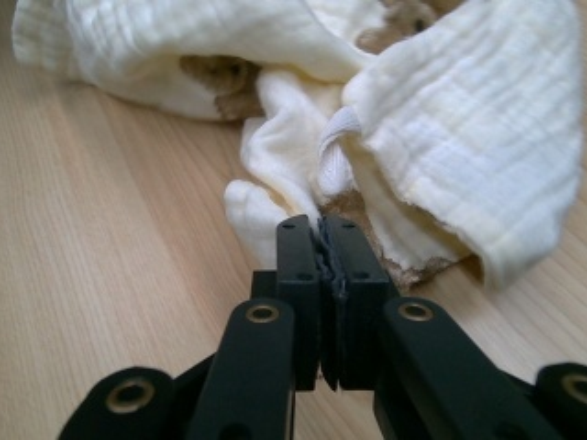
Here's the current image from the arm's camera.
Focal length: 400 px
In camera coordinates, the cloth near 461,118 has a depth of 126 mm.
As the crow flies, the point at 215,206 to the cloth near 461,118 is 100 mm.
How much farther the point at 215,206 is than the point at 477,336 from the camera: 34 mm.
